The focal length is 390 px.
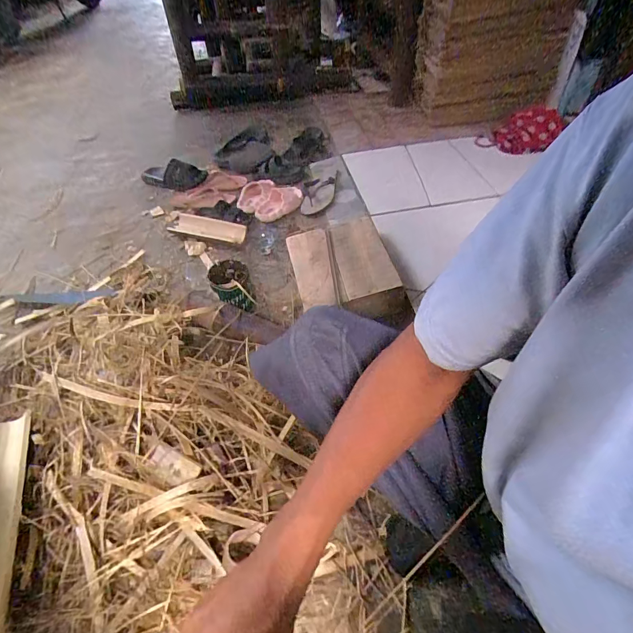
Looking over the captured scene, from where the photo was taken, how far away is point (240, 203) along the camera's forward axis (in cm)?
125.4

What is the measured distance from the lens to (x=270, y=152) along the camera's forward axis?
1507 millimetres

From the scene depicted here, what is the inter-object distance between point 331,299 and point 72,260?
2.572 feet

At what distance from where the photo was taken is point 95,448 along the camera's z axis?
27.04 inches

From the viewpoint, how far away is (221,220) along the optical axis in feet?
3.841

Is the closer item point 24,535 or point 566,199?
point 566,199

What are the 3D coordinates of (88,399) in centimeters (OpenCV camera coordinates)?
(-42.3, 15.4, 72.1)

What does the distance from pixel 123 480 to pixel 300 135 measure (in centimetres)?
137.6

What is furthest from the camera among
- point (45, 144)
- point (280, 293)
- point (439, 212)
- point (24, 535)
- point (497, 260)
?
point (45, 144)

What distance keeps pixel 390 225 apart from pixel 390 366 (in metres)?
0.802

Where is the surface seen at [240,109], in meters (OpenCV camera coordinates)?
(-0.320, -0.866, 1.624)

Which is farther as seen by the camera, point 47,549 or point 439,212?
point 439,212

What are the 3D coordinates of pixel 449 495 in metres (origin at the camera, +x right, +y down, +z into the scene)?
(0.147, 0.198, 0.429)

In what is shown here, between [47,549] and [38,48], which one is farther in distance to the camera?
[38,48]

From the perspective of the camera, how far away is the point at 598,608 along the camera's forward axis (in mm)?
221

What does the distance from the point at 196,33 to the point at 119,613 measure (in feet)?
5.088

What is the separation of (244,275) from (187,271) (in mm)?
181

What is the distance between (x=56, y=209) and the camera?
1245 mm

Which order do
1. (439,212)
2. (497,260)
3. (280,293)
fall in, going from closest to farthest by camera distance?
(497,260) → (280,293) → (439,212)

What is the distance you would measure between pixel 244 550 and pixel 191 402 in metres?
0.261

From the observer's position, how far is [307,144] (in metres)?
1.627

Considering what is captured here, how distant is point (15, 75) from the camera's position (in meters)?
1.426

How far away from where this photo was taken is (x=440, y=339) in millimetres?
338
